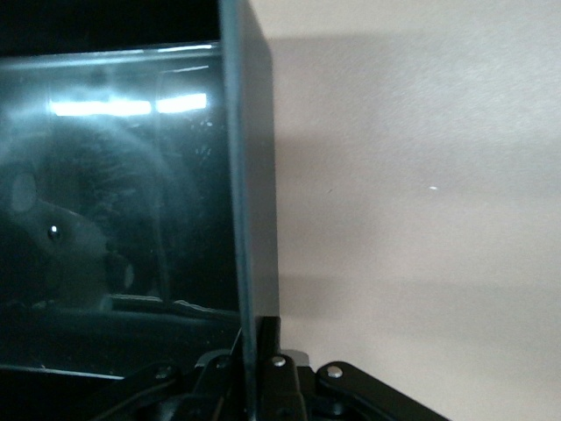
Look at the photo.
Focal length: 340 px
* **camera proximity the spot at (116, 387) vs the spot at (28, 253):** spot at (116, 387)
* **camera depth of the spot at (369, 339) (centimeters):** 21.1
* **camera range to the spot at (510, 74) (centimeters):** 16.7
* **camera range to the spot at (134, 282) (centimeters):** 23.1
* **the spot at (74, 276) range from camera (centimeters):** 23.7
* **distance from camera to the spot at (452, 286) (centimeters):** 19.5
